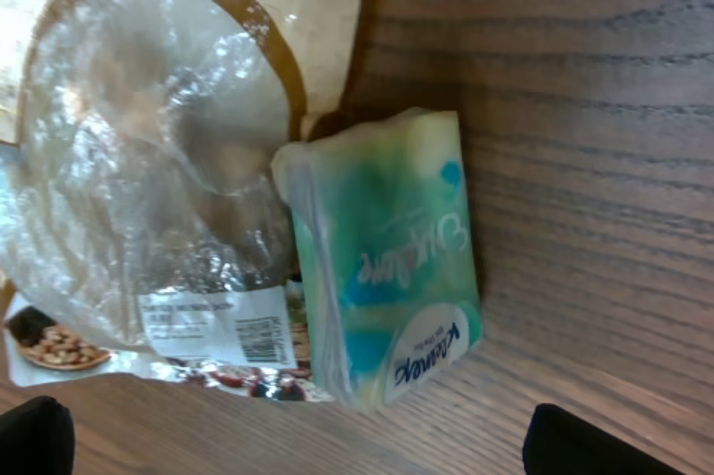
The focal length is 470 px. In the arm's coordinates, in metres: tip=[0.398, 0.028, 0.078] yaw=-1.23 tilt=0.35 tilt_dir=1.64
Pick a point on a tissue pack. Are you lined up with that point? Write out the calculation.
Tissue pack: pixel (386, 259)
Where the gripper would land: (331, 344)
Gap right in the picture ~ 0.011 m
Gap up in the picture ~ 0.022 m
Picture right, in the arm's axes = (cos(yaw), sin(yaw)) = (cos(-1.23), sin(-1.23)) = (0.334, -0.942)
Picture up, in the arm's axes = (-sin(yaw), cos(yaw)) = (0.942, 0.334)
Move = gap right * picture right + gap up * picture up = 0.011 * (0.334, -0.942) + 0.022 * (0.942, 0.334) = (0.024, -0.003) m
New position = tip + move = (0.398, 0.028) + (0.024, -0.003) = (0.422, 0.025) m
Distance to move = sqrt(0.024**2 + (-0.003)**2) = 0.024 m
Lined up (within 0.02 m)? 0.024 >= 0.02, so no
